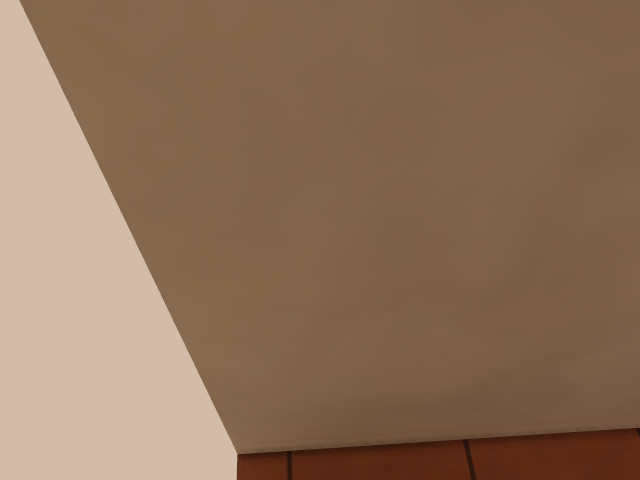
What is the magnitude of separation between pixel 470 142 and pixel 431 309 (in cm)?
46.2

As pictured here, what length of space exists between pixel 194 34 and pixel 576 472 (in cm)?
186.5

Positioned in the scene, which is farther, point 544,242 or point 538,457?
point 538,457

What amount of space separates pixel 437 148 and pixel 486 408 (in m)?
1.136

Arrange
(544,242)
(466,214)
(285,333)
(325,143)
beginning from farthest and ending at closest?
(285,333)
(544,242)
(466,214)
(325,143)

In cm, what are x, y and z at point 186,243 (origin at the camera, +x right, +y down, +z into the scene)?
(-22.1, 0.6, 86.4)

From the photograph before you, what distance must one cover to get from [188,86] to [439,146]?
0.343 m

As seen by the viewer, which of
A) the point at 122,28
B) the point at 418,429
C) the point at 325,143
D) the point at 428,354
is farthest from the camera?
the point at 418,429

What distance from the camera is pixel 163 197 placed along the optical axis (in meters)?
0.773

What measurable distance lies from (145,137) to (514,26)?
18.44 inches

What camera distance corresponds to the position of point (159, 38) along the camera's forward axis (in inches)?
22.56

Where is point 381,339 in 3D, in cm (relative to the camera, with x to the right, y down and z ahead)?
(13.9, 22.6, 118.5)

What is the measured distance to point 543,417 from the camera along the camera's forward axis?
1702 millimetres

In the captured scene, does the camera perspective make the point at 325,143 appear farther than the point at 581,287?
No

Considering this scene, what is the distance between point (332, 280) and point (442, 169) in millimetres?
321

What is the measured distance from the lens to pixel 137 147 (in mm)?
694

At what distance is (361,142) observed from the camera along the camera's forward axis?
2.333ft

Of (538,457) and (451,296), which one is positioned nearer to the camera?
(451,296)

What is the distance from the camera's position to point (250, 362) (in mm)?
1239

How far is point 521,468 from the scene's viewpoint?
1781 millimetres

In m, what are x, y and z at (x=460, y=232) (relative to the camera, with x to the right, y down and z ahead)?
(0.238, -0.013, 0.885)

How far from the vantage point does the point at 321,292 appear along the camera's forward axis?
1010 mm

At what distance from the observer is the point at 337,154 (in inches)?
28.58
